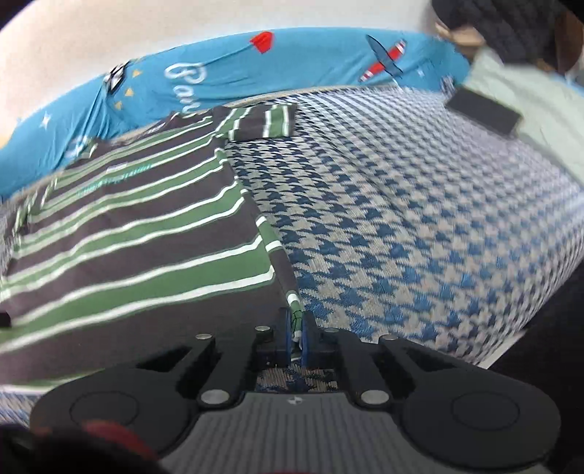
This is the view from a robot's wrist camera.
Compute the depth of the bed seen at (419, 218) in camera coordinates. 22.8 centimeters
Depth to the shirt seen at (138, 255), please. 22.0 centimeters
Figure out whether point (85, 198) or point (467, 248) is nearer the camera. point (467, 248)
Looking at this photo, what's the depth of point (179, 96)? 46.2 centimeters
Say how much deeper point (208, 253) sits than point (120, 359). 6.2 centimeters
